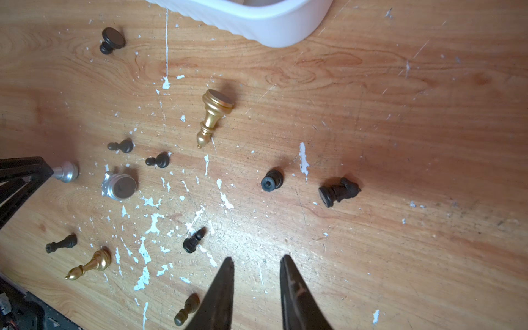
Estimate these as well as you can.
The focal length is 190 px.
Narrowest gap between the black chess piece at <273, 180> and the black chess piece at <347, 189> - 3.3 centimetres
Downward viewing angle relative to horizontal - 74°
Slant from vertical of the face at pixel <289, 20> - 13°
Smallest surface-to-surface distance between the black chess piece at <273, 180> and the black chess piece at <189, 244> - 9.3 centimetres
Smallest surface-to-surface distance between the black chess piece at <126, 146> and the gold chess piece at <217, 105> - 10.2 centimetres
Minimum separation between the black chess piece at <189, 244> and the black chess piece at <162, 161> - 7.8 centimetres
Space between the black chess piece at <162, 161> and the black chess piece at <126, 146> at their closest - 4.7 centimetres
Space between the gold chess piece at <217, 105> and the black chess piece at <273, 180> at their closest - 6.3 centimetres
